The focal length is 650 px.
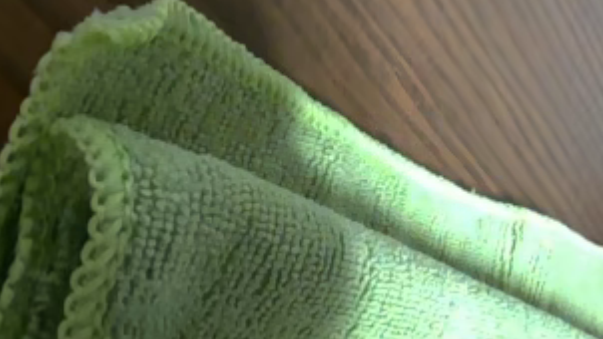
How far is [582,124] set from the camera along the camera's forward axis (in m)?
0.245

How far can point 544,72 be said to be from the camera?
0.711ft

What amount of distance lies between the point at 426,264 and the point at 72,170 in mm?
89

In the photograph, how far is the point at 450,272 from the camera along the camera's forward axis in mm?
154

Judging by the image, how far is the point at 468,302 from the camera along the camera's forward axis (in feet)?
0.526

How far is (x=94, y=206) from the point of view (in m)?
0.078

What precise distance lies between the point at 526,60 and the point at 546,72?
1.6cm

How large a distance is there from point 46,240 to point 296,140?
0.182 feet

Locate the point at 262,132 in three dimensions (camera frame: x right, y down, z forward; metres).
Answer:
(-0.007, -0.006, 0.116)

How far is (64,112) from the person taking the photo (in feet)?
0.275

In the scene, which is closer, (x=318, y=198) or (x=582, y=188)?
(x=318, y=198)

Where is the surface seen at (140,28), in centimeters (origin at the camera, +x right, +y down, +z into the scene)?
(-2.3, -2.0, 9.1)

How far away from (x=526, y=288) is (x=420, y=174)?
2.92 inches

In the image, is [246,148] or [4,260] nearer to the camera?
[4,260]

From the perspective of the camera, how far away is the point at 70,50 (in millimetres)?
84

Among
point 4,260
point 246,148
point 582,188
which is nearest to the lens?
point 4,260

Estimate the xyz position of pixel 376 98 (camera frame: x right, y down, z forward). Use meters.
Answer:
(0.016, -0.015, 0.147)

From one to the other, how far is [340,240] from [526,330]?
3.58 inches

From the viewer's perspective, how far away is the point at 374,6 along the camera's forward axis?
0.476 feet

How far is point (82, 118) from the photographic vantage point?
8.3 cm

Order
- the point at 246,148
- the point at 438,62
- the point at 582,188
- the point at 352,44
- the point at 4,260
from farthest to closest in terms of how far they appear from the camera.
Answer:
1. the point at 582,188
2. the point at 438,62
3. the point at 352,44
4. the point at 246,148
5. the point at 4,260

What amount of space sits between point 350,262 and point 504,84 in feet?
0.318

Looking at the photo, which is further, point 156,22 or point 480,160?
point 480,160
